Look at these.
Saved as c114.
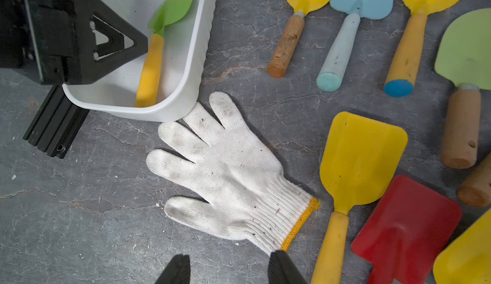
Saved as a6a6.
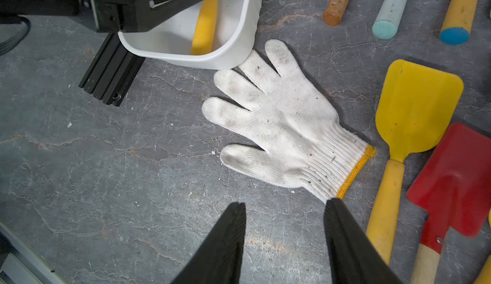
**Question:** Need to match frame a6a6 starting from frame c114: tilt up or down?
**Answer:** Down

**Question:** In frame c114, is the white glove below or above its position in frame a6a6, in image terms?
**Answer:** Below

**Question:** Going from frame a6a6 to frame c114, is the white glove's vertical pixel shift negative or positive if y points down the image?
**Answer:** Positive

